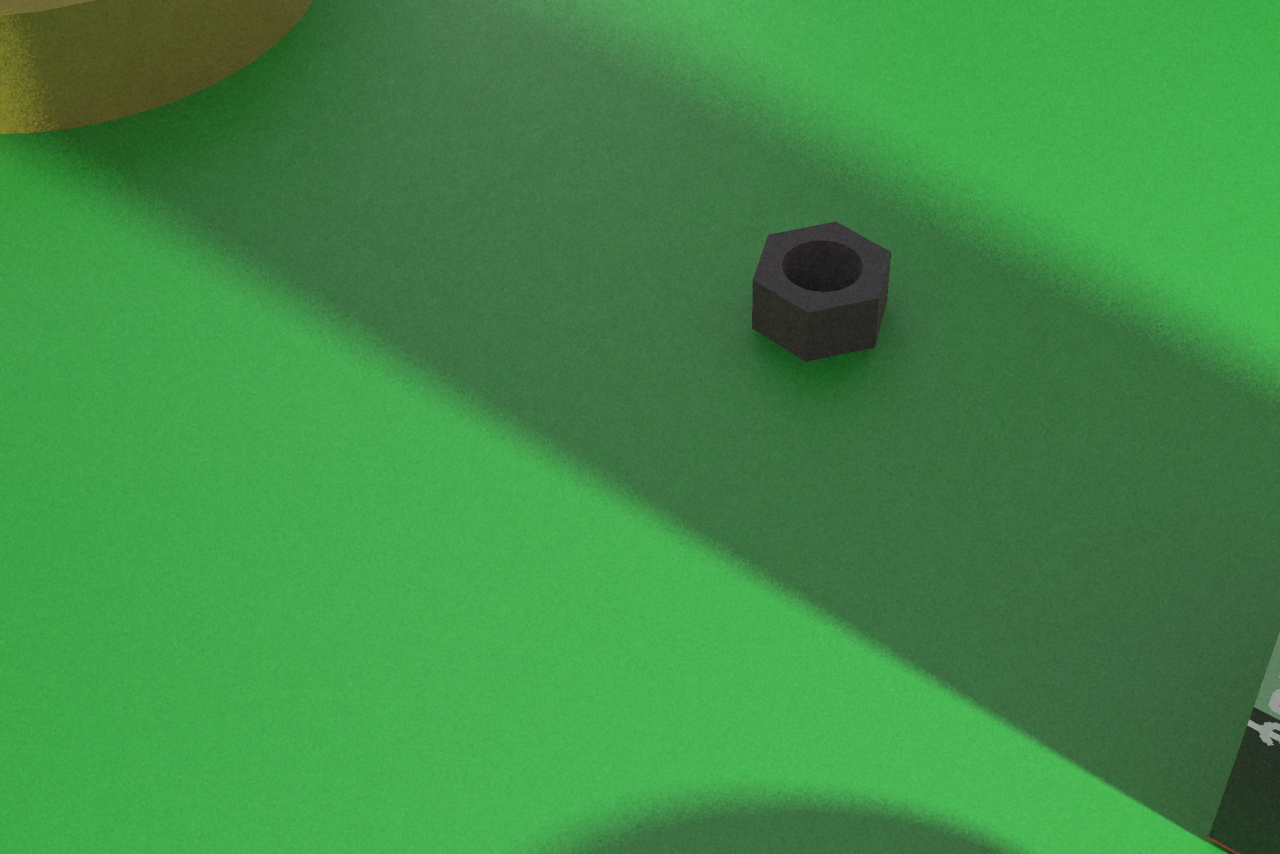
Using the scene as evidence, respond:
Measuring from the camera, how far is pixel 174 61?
0.323 metres

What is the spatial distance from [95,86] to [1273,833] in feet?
0.756

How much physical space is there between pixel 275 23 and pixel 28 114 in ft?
0.160

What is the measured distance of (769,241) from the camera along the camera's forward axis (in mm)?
277

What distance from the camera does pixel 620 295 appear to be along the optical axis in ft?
0.934

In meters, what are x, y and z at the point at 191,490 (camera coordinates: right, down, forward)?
(-0.064, 0.009, 0.257)

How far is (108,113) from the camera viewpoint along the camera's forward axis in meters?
0.323

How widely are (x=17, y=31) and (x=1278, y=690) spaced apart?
0.232 meters

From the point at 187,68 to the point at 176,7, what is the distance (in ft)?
0.041

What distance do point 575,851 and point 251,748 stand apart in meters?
0.044

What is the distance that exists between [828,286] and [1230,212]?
0.228ft

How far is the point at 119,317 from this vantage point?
0.935ft

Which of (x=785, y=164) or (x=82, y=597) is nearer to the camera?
(x=82, y=597)

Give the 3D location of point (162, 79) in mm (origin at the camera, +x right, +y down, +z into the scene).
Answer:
(-86, -63, 323)

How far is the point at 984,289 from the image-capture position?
283mm

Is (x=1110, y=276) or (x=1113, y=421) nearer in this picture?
(x=1113, y=421)

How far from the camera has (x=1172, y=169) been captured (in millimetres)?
303

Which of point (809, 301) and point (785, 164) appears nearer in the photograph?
point (809, 301)

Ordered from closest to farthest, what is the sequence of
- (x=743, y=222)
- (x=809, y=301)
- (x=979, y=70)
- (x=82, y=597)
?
(x=82, y=597), (x=809, y=301), (x=743, y=222), (x=979, y=70)

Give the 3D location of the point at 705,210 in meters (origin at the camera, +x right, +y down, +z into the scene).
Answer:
(0.011, -0.036, 0.300)

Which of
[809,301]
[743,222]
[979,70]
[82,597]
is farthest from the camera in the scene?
[979,70]

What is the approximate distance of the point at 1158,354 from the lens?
0.889 feet

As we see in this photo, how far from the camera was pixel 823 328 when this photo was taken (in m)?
0.268
